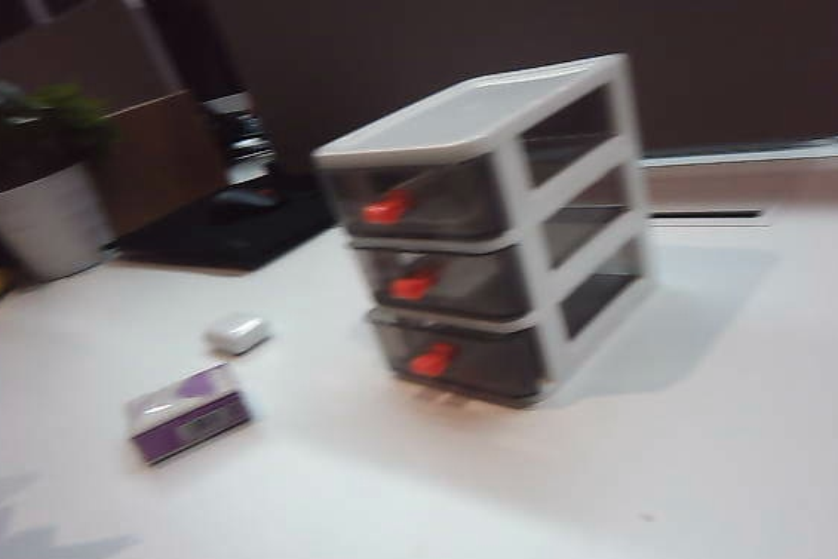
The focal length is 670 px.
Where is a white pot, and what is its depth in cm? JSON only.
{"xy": [52, 221], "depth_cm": 92.6}
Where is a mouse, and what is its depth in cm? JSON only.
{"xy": [236, 203], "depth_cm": 88.6}
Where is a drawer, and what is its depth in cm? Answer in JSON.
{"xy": [470, 285], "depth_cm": 37.5}
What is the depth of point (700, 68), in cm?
60.6
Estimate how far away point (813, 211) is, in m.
0.53
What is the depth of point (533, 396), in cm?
40.8
